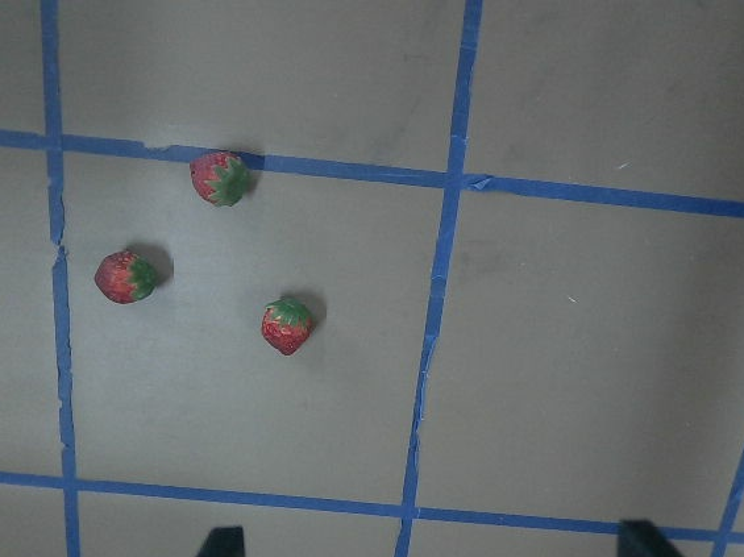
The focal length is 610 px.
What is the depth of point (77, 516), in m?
0.44
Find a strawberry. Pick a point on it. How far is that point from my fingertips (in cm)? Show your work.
Where the fingertips would meet: pixel (427, 538), depth ≈ 16.0 cm
Strawberry: pixel (219, 174), depth ≈ 34.6 cm
Forward = object depth - fingertip depth = 34.6 - 16.0 = 18.6 cm
Right of the fingertips ≈ -10.4 cm
Down from the fingertips ≈ -13.9 cm
Straight-line distance = √(forward² + right² + down²) = √(18.6² + (-10.4)² + (-13.9)²) = 25.4 cm
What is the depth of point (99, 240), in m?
0.38
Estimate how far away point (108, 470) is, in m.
0.43
